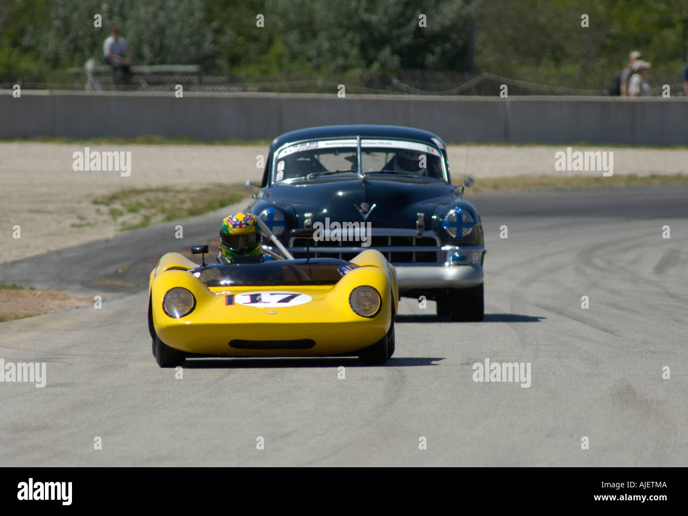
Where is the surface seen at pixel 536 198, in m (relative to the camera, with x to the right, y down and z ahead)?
(3.65, -1.13, 22.10)

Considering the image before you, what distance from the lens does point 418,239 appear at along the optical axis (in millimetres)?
10189

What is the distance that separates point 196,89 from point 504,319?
21341mm

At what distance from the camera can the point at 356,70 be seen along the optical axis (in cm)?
3856

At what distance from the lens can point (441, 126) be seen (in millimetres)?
27863

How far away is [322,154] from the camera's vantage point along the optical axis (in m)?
11.6

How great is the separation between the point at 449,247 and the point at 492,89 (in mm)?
21719

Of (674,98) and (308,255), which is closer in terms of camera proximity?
(308,255)

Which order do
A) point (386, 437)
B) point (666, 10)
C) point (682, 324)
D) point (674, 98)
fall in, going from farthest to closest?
1. point (666, 10)
2. point (674, 98)
3. point (682, 324)
4. point (386, 437)

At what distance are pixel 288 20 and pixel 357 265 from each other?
1364 inches

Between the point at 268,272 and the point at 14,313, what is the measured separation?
4211 mm

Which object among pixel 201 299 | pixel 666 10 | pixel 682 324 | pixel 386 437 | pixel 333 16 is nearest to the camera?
pixel 386 437

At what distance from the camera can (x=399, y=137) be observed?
11.8m

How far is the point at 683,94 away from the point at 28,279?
19.7 meters

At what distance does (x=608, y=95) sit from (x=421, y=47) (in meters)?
11.2

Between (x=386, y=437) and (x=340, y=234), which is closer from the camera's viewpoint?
(x=386, y=437)

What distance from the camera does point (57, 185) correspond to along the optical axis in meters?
22.3

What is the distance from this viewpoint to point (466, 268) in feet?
32.5

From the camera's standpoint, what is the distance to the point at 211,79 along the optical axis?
100 ft

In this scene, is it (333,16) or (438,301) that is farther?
(333,16)

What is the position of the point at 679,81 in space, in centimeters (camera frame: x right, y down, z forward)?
(880, -463, 3056)

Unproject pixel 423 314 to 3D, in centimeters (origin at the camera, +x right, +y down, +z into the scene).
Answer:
(75, 54, 1099)

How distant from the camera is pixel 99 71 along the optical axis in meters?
30.9
